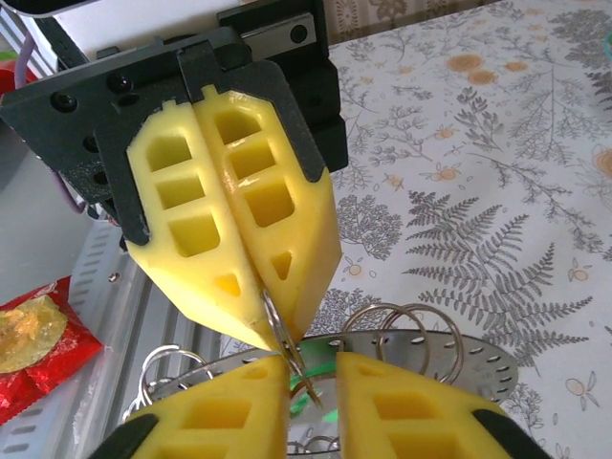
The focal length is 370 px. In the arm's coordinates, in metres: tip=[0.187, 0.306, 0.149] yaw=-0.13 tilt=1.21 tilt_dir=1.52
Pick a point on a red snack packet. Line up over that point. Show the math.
Red snack packet: at (48, 344)
Spot straight below the gripper: (313, 371)
Offset right in the image: about -0.212 m
Offset up in the image: about 0.084 m
Image right, in the arm's axes = (cos(yaw), sin(yaw)) = (cos(-0.13), sin(-0.13)) = (0.992, -0.130)
Image up, in the arm's axes = (-sin(yaw), cos(yaw)) = (0.130, 0.992)
Move = offset right * image right + offset up * image up = -0.212 * (0.992, -0.130) + 0.084 * (0.130, 0.992) = (-0.199, 0.111) m
Target = tip + move = (0.187, 0.306) + (-0.199, 0.111) = (-0.012, 0.417) m
Distance to move = sqrt((-0.199)^2 + 0.111^2) = 0.228 m
Already lined up (within 0.02 m)? 0.228 >= 0.02, so no
